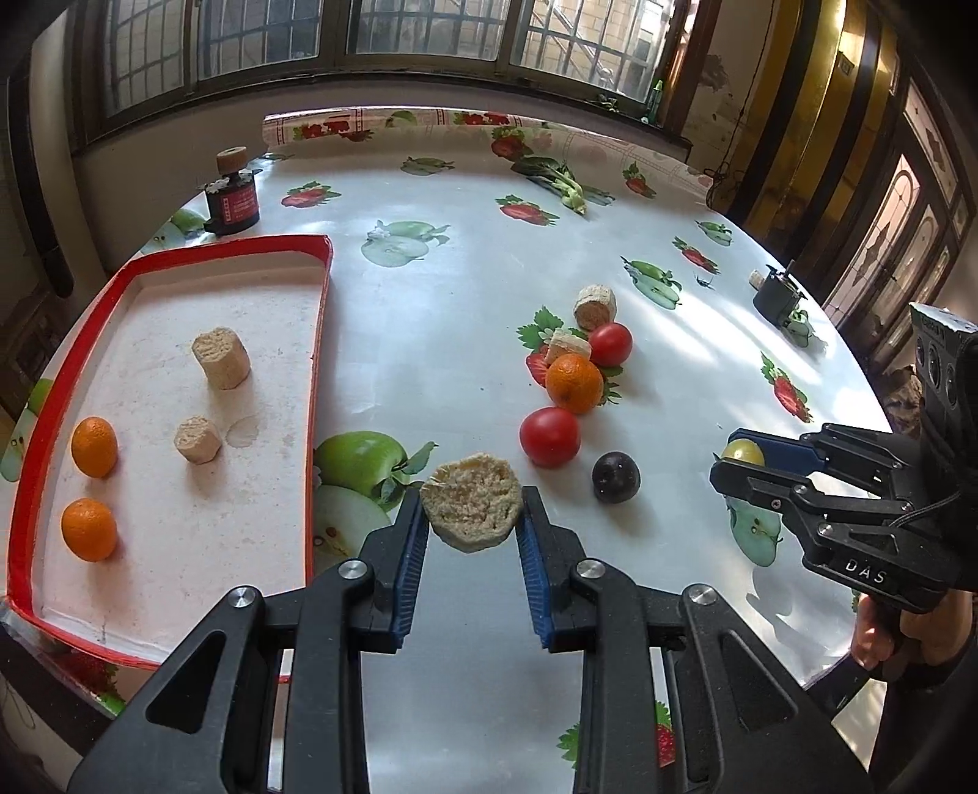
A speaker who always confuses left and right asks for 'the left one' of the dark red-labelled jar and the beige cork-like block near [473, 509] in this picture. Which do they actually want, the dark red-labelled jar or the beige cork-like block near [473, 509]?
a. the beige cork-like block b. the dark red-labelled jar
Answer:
a
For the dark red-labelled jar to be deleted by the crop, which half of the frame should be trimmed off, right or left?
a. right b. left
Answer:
b
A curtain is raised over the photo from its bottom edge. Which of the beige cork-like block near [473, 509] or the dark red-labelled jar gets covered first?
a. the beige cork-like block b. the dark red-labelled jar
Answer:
a
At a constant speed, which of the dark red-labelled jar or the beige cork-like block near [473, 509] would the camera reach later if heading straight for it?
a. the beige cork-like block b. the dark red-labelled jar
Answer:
b
